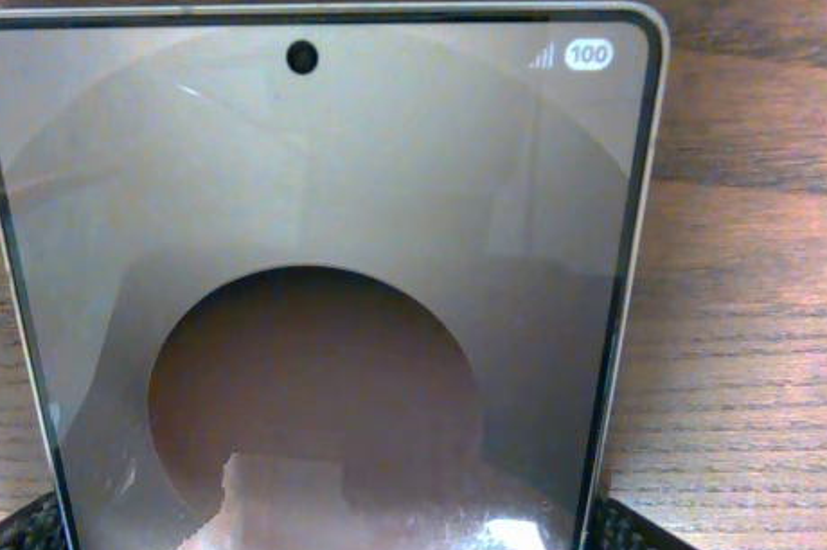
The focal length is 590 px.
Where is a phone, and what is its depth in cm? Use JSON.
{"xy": [319, 187], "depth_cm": 6.8}
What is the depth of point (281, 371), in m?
0.077
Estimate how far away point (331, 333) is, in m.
0.075
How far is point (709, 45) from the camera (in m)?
0.070
